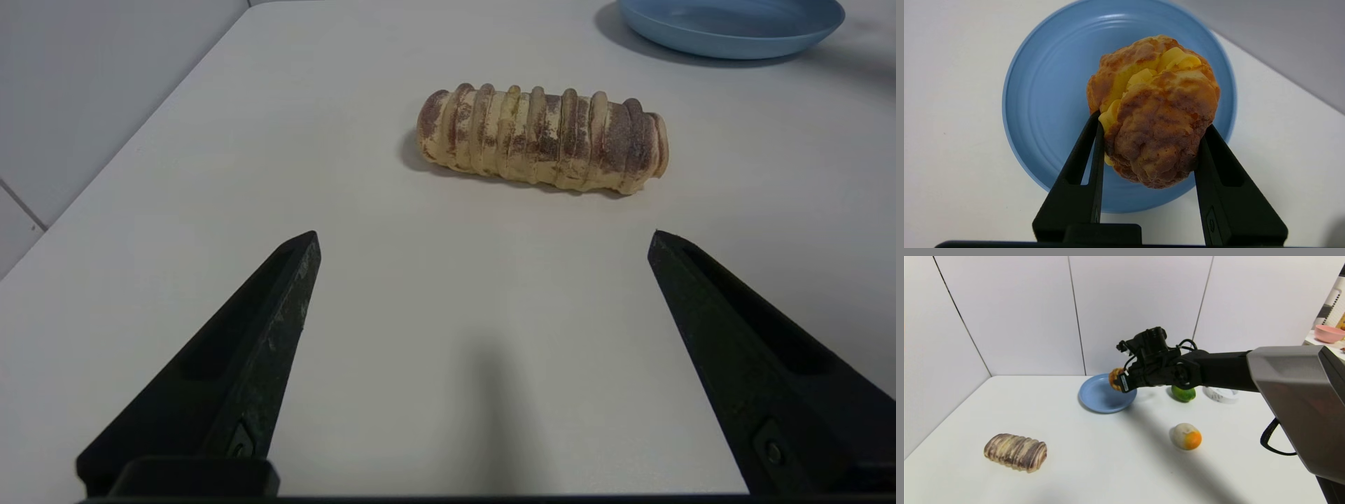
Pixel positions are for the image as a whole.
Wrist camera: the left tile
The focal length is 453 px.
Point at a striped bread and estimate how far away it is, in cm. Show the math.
Pixel: (542, 138)
Endpoints: (416, 127), (669, 148)
Size in pixels = sqrt((669 - 416)^2 + (148 - 127)^2) = 254 px
True size ≈ 14.3 cm
Distance = focal length * true size / size in pixels = 453 * 14.3 / 254 = 25.5 cm
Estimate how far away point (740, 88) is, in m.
0.343
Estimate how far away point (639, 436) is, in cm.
16.8
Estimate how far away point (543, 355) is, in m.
0.193
